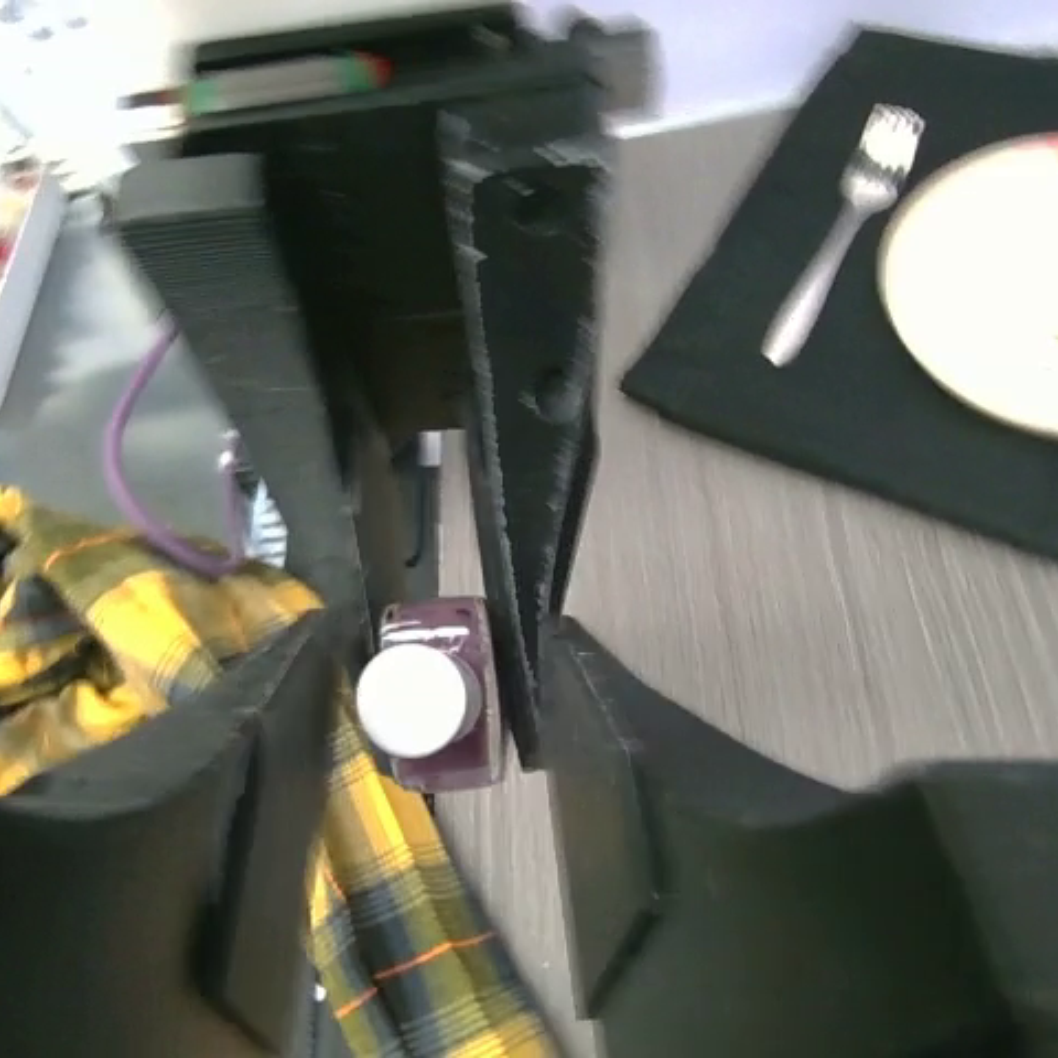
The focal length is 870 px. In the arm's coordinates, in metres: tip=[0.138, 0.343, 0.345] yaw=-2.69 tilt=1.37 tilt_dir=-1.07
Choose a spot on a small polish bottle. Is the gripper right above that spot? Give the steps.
Small polish bottle: at (426, 693)
Going straight down, the gripper lands at: (437, 635)
Gap right in the image ≈ 0.005 m
Gap up in the image ≈ -0.018 m
Image right, in the arm's axes = (cos(yaw), sin(yaw)) = (cos(-2.69), sin(-2.69)) = (-0.900, -0.436)
Image up, in the arm's axes = (-sin(yaw), cos(yaw)) = (0.436, -0.900)
Move = gap right × image right + gap up × image up = 0.005 × (-0.900, -0.436) + (-0.018) × (0.436, -0.900) = (-0.012, 0.014) m
Target = tip + move = (0.138, 0.343) + (-0.012, 0.014) = (0.126, 0.357) m
Length of the move = √((-0.012)² + 0.014²) = 0.018 m
Lined up (within 0.02 m)? 0.018 < 0.02, so yes
